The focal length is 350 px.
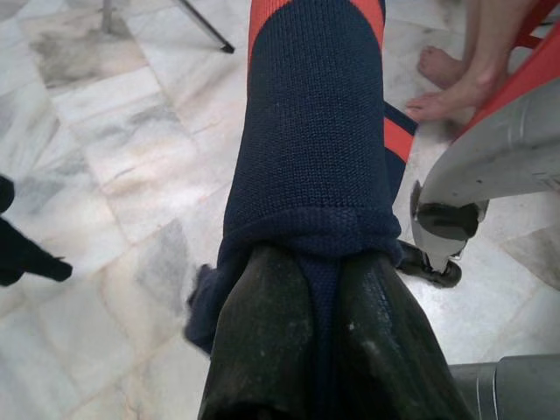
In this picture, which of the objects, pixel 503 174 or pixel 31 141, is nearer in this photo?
pixel 503 174

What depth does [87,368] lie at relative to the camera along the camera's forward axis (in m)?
0.76

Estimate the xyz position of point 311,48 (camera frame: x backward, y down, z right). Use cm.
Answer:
(-9.6, -4.5, 0.9)

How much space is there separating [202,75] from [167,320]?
67.6cm

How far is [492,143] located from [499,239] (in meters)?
0.58

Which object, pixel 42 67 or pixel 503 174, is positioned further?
pixel 42 67

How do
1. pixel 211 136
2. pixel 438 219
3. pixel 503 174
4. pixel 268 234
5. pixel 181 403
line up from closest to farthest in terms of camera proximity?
1. pixel 268 234
2. pixel 503 174
3. pixel 438 219
4. pixel 181 403
5. pixel 211 136

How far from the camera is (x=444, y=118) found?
36.98 inches

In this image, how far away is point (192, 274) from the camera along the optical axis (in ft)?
2.67

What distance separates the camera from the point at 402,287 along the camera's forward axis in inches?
2.62

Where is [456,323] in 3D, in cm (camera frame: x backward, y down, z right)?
(-76.2, 24.1, 38.5)

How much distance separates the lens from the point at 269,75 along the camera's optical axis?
100mm

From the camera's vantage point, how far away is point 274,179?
8.4 centimetres

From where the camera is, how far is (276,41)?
105mm

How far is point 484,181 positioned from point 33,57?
1270mm

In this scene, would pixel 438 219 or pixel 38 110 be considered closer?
pixel 438 219

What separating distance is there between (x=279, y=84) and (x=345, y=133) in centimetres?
2.5

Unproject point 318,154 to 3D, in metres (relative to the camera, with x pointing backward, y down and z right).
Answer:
(-0.082, -0.014, 0.009)

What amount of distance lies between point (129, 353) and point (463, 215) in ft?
2.33

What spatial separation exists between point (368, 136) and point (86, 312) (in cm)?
88.1

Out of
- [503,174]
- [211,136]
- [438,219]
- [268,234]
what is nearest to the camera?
[268,234]

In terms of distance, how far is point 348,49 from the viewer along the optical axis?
9.8cm

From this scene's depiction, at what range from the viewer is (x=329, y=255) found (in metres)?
0.07
